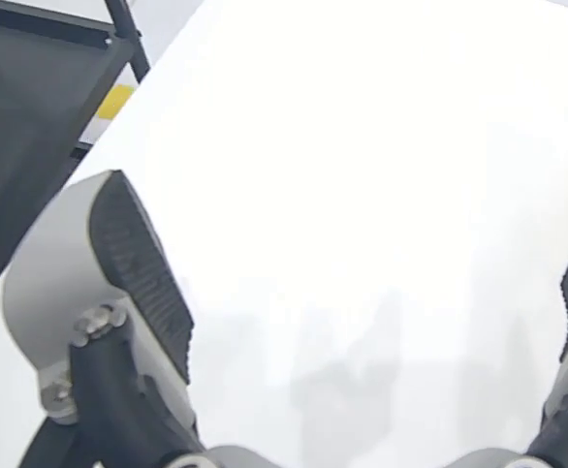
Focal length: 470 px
<question>In this picture, how far from the camera is the spot at pixel <518, 251>? Answer in m. Roughly is fine. Format: JSON</question>
<answer>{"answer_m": 0.28}</answer>
<question>Estimate the true distance between the spot at pixel <400, 186> and the spot at pixel <267, 262>. Answer in m. Roughly is fine. Format: JSON</question>
<answer>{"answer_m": 0.10}</answer>
<question>Estimate how far from the lens the spot at pixel <87, 234> is. Answer in m. Roughly is fine. Format: JSON</question>
<answer>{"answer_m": 0.09}</answer>
<question>How far does the camera sit from the spot at pixel <267, 262>? Answer in m. Roughly is fine. Format: JSON</question>
<answer>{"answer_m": 0.28}</answer>
<question>From the camera's viewpoint, is the spot at pixel <466, 147> closer in than the spot at pixel <38, 116>? Format: JSON</question>
<answer>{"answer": true}</answer>
<question>How far do you reckon the spot at pixel <466, 147> is from the spot at pixel <518, 251>? Answer in m. Roughly is fine. Format: JSON</question>
<answer>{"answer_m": 0.08}</answer>
<question>How far from the camera would you say the spot at pixel <229, 117> is? Answer in m. Roughly is fine. Format: JSON</question>
<answer>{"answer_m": 0.32}</answer>
